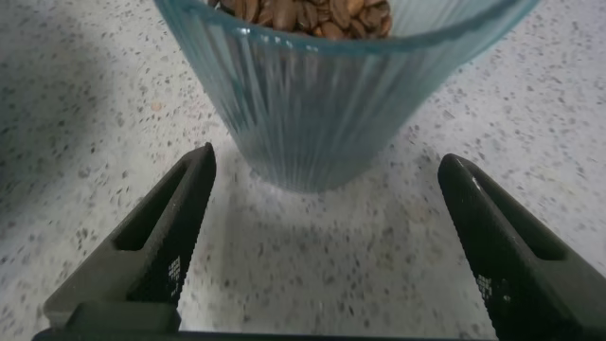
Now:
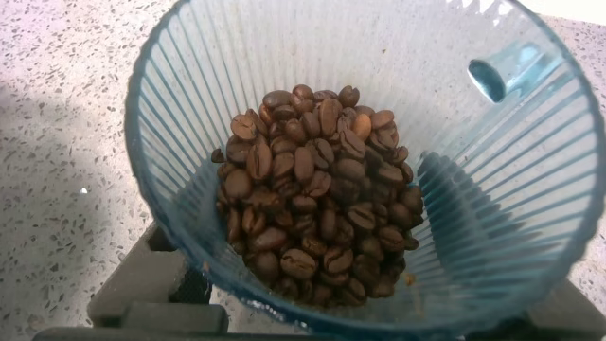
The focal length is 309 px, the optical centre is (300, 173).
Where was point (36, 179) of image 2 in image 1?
[47, 46]
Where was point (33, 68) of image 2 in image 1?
out of view
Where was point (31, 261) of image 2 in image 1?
[41, 116]
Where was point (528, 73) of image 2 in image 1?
out of view
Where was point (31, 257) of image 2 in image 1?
[41, 112]
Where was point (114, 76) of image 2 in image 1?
out of view
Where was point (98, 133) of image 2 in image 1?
[106, 11]
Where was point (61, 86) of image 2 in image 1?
out of view
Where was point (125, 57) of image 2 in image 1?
out of view
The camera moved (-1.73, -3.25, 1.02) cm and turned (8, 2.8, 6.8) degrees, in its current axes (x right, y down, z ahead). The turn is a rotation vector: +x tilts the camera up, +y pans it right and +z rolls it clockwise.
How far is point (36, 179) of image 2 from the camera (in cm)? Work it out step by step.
Same point in image 1: (47, 46)
Lens distortion: small
Without the rotation = (47, 46) rotated by (-8, -2.8, -6.8) degrees = (21, 121)
Parallax in y = 121 − 179 = -58 px
Pixels from centre = 121 − 173 = -52 px
Depth = (focal length × move down − pixels from centre × move ahead) / parallax = (309 × (-3.25) − (-52) × 1.02) / (-58) = (-1004.25 − (-53.04)) / (-58) = -951.21 / (-58) = 16.4 cm
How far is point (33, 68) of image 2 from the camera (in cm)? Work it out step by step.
Same point in image 1: out of view, so can't triangulate
Estimated depth ≈ 19.5 cm
